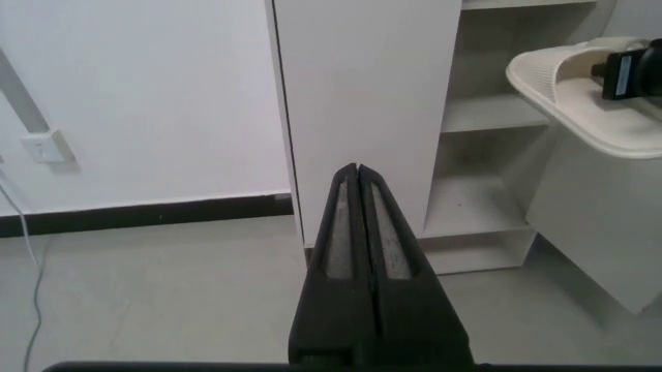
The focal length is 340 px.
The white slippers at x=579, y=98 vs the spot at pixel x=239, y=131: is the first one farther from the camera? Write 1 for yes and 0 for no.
0
